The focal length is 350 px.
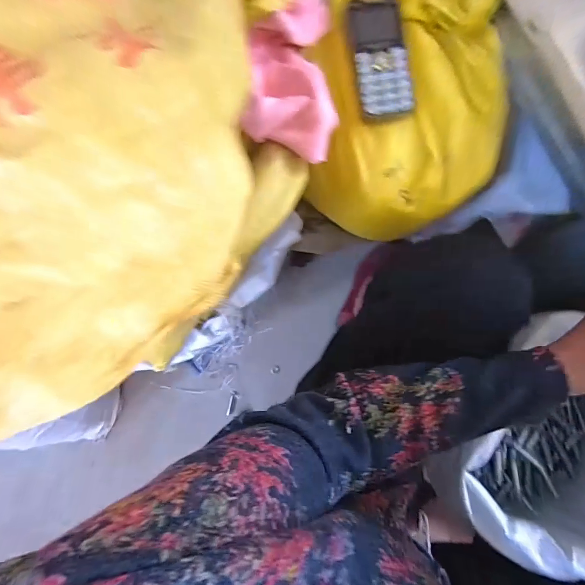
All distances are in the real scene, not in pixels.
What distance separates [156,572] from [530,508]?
602mm

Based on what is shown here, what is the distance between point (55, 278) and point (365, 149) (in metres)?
0.322

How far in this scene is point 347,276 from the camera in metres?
0.749

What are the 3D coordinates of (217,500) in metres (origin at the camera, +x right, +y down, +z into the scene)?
(-0.036, 0.100, 0.165)

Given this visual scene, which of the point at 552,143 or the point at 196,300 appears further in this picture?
the point at 552,143

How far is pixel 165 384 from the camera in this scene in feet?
2.465

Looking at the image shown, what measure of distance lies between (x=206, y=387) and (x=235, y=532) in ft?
2.077

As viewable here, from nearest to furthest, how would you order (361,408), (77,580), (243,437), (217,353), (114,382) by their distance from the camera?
(77,580) < (114,382) < (243,437) < (361,408) < (217,353)

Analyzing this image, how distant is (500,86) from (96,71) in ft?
1.371

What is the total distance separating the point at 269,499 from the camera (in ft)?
0.605

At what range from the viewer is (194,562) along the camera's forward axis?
0.120 metres

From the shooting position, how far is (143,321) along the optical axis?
0.697 feet

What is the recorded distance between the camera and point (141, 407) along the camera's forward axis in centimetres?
75.6

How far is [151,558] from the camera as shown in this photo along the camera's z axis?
117 millimetres

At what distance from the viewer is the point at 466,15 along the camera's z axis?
1.306ft

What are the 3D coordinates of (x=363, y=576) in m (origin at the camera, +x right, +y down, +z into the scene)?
(0.042, 0.170, 0.204)

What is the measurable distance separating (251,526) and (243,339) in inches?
24.43

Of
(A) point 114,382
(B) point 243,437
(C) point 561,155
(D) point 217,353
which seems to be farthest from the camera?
(D) point 217,353

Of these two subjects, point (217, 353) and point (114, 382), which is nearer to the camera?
point (114, 382)

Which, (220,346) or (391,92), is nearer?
(391,92)

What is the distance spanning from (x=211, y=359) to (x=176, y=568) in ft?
2.190

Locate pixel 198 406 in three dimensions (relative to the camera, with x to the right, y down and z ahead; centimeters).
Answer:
(-21.0, 25.3, 76.6)

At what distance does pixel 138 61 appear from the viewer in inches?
8.37
